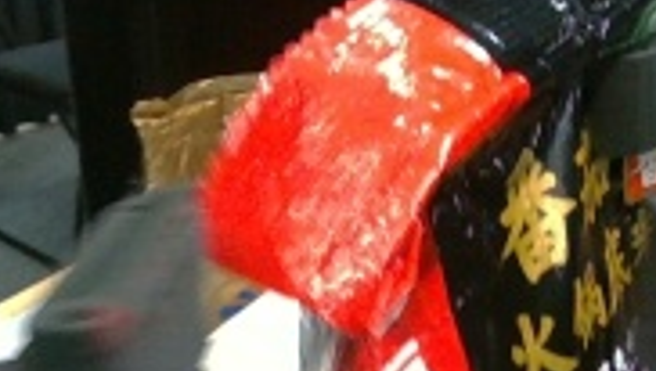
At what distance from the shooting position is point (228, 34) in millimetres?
1508

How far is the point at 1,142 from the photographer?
2.570m

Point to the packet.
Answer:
(470, 329)

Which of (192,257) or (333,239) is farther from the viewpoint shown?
(333,239)

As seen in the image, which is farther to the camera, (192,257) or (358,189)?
(358,189)

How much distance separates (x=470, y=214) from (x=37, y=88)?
1736 mm

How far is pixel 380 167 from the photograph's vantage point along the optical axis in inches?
5.15

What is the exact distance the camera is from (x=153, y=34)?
4.787 ft

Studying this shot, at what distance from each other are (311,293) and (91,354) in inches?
2.24

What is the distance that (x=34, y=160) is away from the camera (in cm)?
245.7

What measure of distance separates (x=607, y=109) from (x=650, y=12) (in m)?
0.024

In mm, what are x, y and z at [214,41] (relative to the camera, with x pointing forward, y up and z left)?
(1542, 279, 219)

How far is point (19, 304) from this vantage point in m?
0.585

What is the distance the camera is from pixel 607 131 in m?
0.166

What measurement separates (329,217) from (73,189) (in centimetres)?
225.1

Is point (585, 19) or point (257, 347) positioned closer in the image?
point (585, 19)

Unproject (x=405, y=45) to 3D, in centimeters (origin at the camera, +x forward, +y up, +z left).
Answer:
(14.3, 2.5, -1.4)

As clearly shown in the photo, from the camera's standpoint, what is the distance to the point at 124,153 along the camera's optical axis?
1.575 meters
